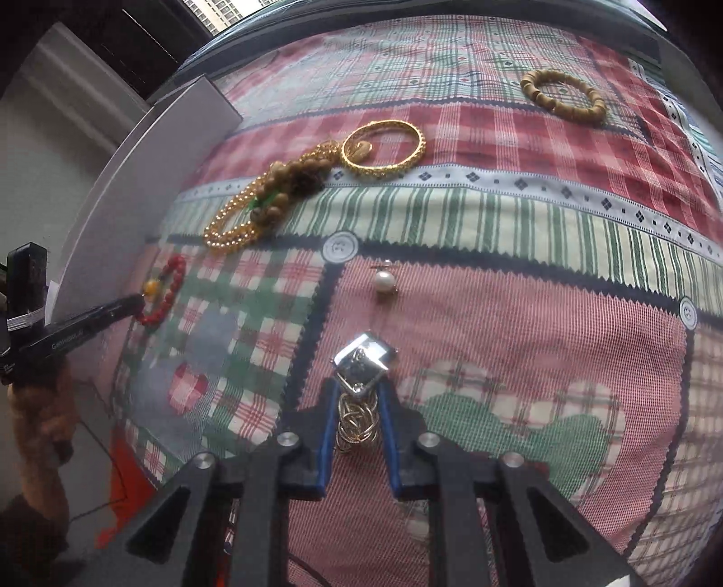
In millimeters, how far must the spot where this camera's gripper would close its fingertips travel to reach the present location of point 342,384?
8

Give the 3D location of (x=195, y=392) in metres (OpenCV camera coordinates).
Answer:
(-0.121, 0.061, 0.178)

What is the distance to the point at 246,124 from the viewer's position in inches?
11.28

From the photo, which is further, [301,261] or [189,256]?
[189,256]

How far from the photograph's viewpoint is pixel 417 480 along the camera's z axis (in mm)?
63

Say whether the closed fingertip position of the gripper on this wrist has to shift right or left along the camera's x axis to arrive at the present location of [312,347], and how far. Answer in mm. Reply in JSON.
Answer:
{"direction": "left", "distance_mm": 26}

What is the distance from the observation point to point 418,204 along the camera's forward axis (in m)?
0.159

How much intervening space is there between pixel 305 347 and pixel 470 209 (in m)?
0.126

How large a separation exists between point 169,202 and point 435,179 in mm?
333

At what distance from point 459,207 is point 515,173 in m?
0.051

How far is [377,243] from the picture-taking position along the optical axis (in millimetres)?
161

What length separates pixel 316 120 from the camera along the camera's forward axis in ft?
0.759

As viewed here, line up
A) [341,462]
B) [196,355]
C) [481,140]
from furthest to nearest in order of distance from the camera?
[196,355], [481,140], [341,462]

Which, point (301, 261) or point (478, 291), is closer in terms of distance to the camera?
point (478, 291)

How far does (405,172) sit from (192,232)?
0.707 ft

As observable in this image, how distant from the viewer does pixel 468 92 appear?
178 mm

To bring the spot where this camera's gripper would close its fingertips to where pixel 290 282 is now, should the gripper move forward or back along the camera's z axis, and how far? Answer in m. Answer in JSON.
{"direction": "forward", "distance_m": 0.045}

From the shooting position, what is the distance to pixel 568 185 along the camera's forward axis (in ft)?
0.420

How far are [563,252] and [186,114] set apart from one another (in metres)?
0.409

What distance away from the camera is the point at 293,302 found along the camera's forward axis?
0.554ft

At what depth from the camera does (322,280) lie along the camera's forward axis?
0.545 ft

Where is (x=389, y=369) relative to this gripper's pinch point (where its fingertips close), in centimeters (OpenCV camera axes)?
(1.5, -0.8, 0.8)

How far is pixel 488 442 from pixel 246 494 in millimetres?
108

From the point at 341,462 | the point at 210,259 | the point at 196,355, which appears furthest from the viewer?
the point at 210,259

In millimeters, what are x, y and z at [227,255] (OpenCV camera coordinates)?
(-106, -47, 210)

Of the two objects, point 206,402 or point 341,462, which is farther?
point 206,402

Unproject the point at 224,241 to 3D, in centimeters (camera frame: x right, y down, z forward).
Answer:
(-11.3, -6.0, 21.3)
